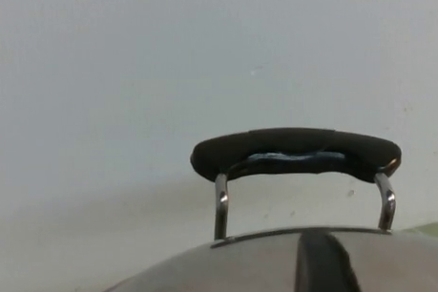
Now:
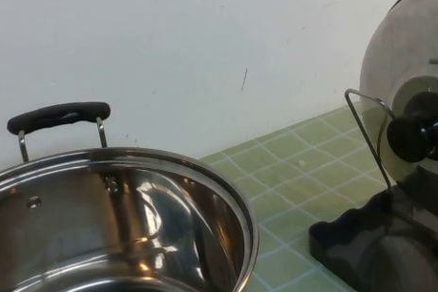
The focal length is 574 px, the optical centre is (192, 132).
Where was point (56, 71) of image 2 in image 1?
[263, 61]
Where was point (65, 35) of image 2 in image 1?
[293, 4]
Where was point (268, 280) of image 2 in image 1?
out of view
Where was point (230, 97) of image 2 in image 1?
out of view
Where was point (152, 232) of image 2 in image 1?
out of view
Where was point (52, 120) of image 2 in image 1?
[281, 161]
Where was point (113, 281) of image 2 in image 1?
out of view
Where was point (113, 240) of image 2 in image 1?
out of view
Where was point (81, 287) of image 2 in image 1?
out of view
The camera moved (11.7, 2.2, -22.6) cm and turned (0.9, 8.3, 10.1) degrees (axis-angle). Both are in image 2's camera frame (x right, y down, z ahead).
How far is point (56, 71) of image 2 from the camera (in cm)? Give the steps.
Match in image 1: (263, 61)
Lens distortion: small
Corrected for the turn = (263, 61) rotated by (-0.9, -8.3, -10.1) degrees = (167, 67)
Parallax in x = 167 - 56 = 111 px
Pixels from centre = 167 - 192 = -25 px
Depth = (focal length · move right - pixels from centre · move ahead) / parallax = (574 · 11.7 - (-25) · (-22.6)) / 111 = (6715.8 - 565) / 111 = 6150.8 / 111 = 55.4 cm
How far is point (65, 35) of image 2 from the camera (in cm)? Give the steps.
Match in image 1: (293, 4)
Lens distortion: small
Corrected for the turn = (293, 4) rotated by (-0.9, -8.3, -10.1) degrees = (186, 7)
Parallax in x = 186 - 65 = 121 px
Pixels from centre = 186 - 192 = -6 px
Depth = (focal length · move right - pixels from centre · move ahead) / parallax = (574 · 11.7 - (-6) · (-22.6)) / 121 = (6715.8 - 135.6) / 121 = 6580.2 / 121 = 54.4 cm
